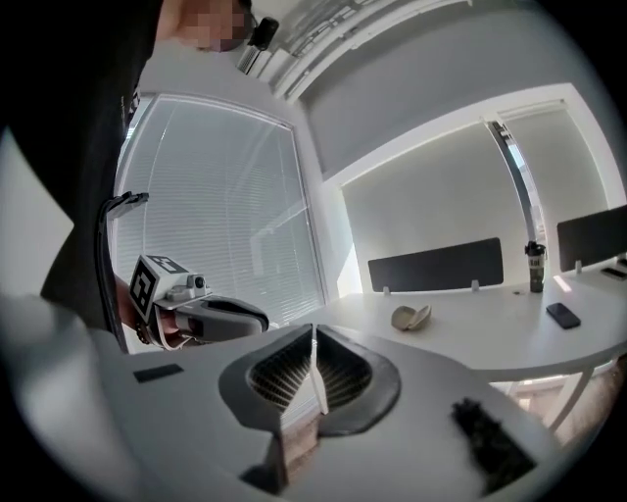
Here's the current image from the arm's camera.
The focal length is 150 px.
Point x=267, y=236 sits 88.6 centimeters from the camera.
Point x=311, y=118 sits 138.6 centimeters from the camera.
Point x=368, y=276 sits 120.1 centimeters from the camera.
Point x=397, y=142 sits 82.6 centimeters from the camera.
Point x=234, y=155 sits 82.0 centimeters from the camera.
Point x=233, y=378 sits 4.3 centimeters from the camera.
